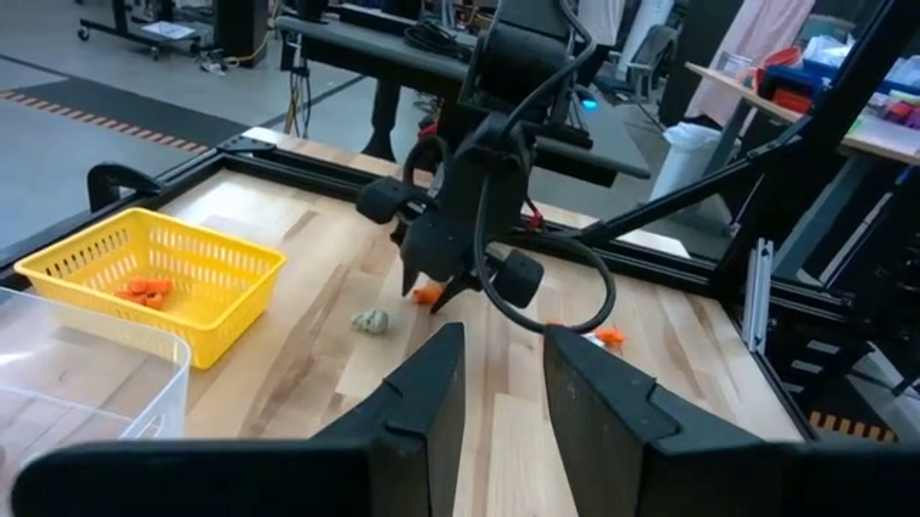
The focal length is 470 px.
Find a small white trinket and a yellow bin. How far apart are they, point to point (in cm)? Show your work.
Small white trinket: pixel (371, 322), depth ~ 44.5 cm
Yellow bin: pixel (222, 270), depth ~ 42.4 cm
Offset across the image ~ 14.2 cm
Depth offset = 44.5 - 42.4 = 2.1 cm
Total distance = sqrt(offset across the image**2 + depth offset**2) = sqrt(14.2**2 + 2.1**2) = 14.4 cm
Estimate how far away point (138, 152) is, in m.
2.452
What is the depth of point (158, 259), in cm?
43.0
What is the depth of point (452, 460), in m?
0.079
